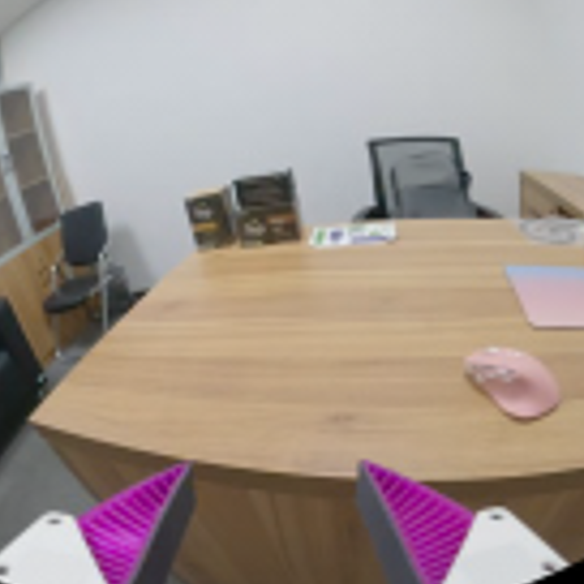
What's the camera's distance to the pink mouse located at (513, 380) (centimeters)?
33.3

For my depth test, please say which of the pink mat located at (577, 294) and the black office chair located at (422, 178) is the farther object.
black office chair

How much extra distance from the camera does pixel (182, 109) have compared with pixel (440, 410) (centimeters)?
157.5

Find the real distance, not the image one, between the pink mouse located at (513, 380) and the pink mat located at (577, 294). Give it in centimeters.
31.7

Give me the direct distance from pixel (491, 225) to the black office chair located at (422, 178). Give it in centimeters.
65.3

